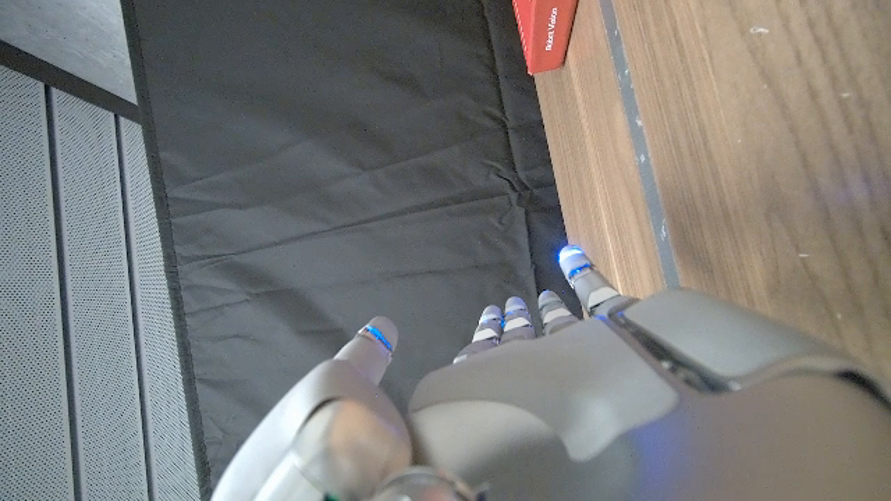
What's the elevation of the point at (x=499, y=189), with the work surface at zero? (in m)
Its height is 0.085 m.
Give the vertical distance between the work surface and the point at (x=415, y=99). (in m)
Its height is 0.204 m.
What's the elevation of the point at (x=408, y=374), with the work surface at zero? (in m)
It's 0.314 m up.
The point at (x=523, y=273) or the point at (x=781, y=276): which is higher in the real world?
The point at (x=523, y=273) is higher.
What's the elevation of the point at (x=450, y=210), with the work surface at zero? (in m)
Its height is 0.177 m.
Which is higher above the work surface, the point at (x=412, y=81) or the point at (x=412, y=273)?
The point at (x=412, y=273) is higher.
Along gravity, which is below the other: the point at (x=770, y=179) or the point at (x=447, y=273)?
The point at (x=770, y=179) is lower.
